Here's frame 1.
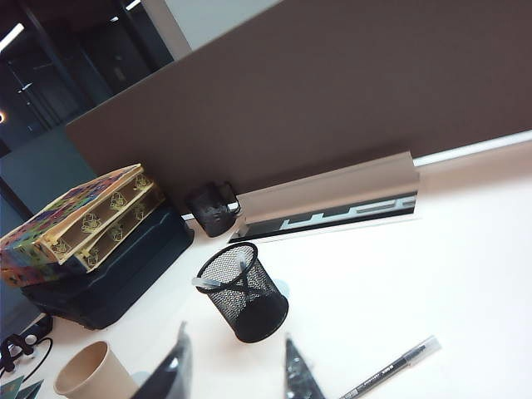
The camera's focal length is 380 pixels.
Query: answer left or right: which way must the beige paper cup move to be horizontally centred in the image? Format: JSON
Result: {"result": "right"}
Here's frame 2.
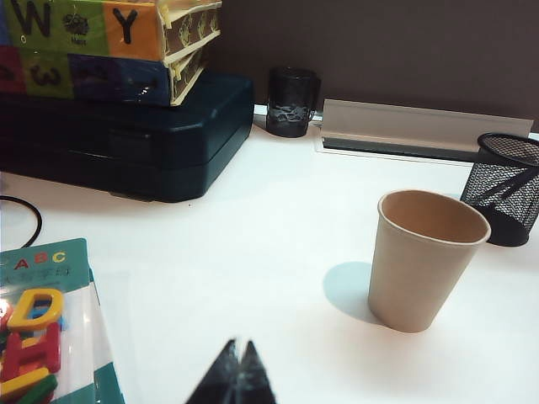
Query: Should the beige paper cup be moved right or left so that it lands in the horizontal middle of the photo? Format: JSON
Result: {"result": "left"}
